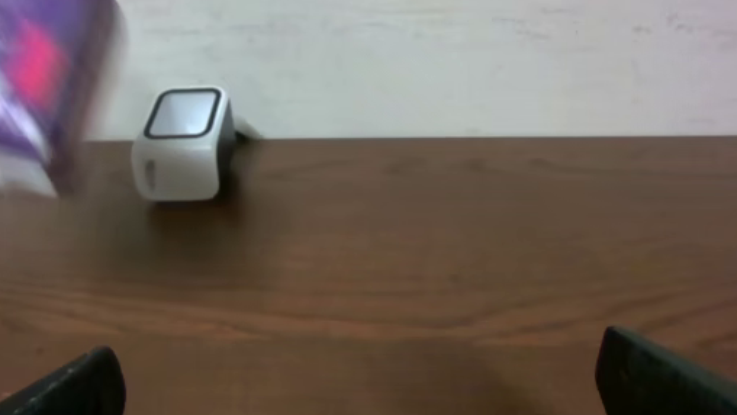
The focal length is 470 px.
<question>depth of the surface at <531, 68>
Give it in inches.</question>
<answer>Its depth is about 22.3 in.</answer>
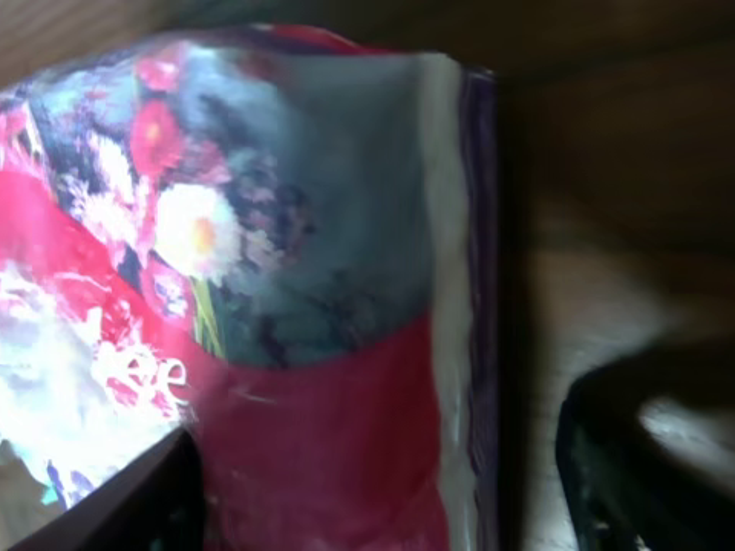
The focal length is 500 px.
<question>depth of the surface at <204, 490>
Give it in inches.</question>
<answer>Its depth is about 3.3 in.</answer>
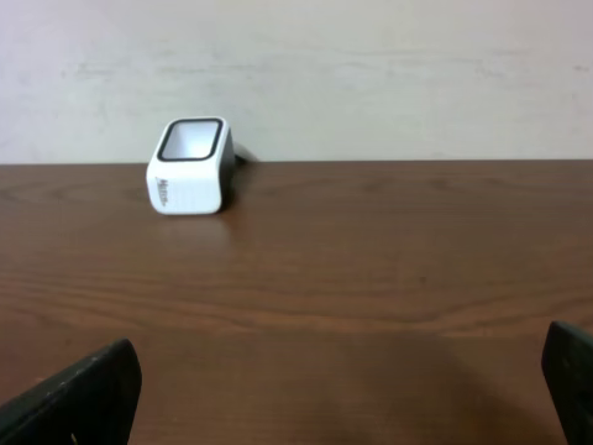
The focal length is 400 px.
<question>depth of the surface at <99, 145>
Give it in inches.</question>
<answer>Its depth is about 26.4 in.</answer>
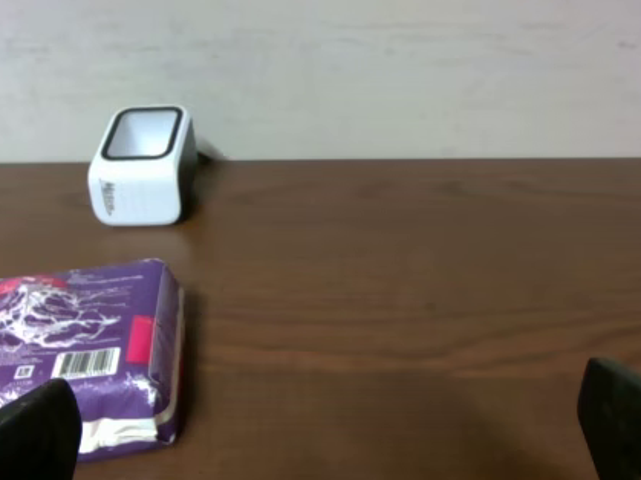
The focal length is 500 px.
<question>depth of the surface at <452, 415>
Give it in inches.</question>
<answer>Its depth is about 11.5 in.</answer>
